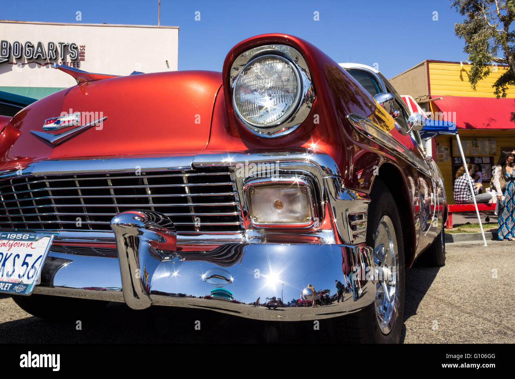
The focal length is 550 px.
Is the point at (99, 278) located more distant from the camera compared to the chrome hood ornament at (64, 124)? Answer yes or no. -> no
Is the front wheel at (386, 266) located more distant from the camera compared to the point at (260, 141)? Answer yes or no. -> yes
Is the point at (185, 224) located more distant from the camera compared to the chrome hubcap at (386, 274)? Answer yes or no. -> no
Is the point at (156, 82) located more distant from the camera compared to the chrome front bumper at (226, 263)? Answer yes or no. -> yes
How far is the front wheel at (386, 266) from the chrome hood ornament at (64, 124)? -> 125.7 centimeters
